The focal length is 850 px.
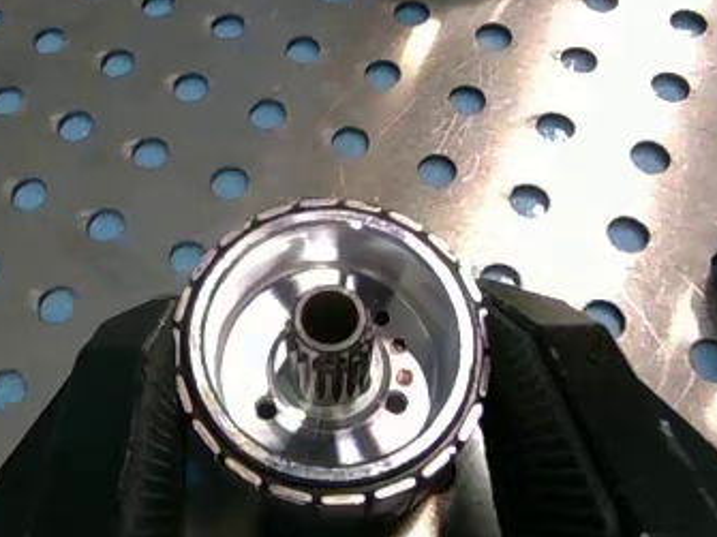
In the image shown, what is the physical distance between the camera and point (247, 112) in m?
0.156

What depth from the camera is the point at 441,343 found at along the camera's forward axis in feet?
0.338

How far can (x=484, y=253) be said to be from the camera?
5.46 inches

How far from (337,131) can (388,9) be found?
0.032 m

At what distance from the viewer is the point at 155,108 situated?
0.510 ft

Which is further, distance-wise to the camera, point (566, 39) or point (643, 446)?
point (566, 39)

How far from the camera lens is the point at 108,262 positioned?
139 millimetres

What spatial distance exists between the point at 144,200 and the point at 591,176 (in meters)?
0.076

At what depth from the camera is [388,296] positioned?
107 mm

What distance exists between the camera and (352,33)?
164 mm

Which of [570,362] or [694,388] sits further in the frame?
[694,388]

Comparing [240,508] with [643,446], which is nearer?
[643,446]

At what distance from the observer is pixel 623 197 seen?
0.144 m

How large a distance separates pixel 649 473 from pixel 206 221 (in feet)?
0.294

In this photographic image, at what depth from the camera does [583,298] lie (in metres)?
0.135

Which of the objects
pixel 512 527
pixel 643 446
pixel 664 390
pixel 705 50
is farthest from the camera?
pixel 705 50

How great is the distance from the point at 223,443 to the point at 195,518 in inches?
0.89

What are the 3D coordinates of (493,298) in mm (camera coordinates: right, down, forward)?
(17, 4, 110)

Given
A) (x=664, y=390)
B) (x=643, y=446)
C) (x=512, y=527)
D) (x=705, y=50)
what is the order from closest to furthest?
(x=643, y=446), (x=512, y=527), (x=664, y=390), (x=705, y=50)

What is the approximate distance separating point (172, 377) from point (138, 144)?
0.065 metres

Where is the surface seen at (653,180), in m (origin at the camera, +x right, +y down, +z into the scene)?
(0.048, -0.015, 0.146)

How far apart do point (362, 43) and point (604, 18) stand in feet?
0.151

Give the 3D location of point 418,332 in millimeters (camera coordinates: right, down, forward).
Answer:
(7, 8, 105)
